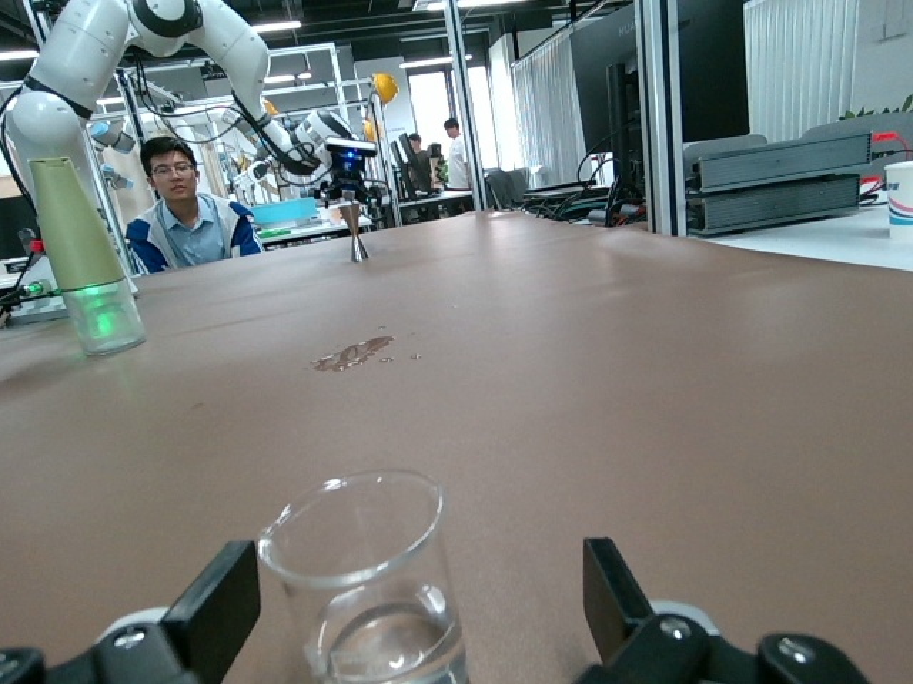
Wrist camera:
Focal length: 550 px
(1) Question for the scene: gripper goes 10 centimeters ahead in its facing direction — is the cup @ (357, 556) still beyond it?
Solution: No
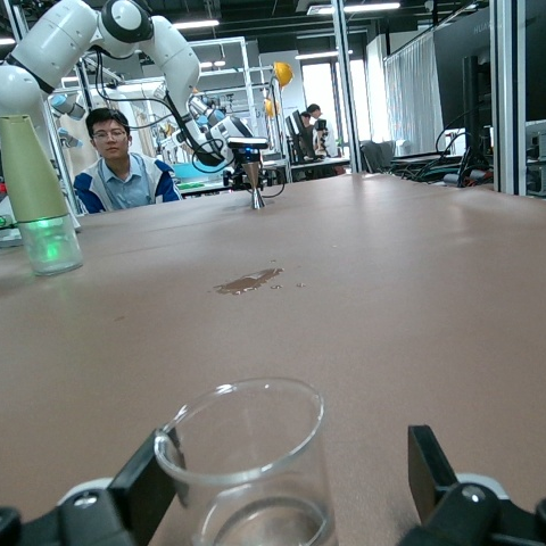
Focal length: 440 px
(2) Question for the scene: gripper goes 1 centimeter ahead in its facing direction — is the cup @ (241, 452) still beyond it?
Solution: Yes
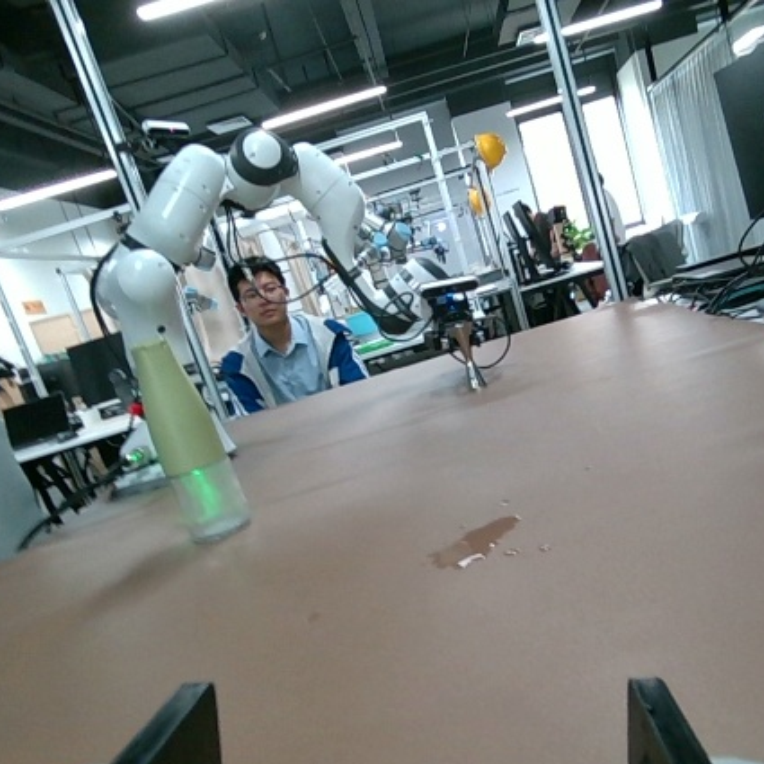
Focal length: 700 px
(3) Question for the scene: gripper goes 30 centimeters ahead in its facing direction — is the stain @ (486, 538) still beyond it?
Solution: Yes
